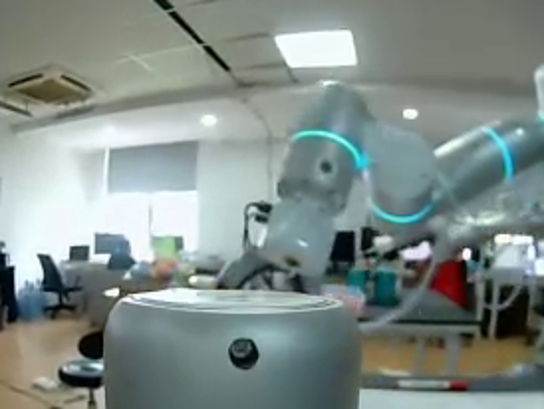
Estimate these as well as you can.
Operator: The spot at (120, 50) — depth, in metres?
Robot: 3.216
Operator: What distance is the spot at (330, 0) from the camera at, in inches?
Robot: 103.5
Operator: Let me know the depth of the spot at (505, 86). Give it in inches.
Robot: 144.9
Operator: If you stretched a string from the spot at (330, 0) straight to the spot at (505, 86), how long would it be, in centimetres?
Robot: 221.0
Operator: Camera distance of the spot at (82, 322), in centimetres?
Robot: 450.9
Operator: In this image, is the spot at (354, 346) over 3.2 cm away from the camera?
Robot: Yes
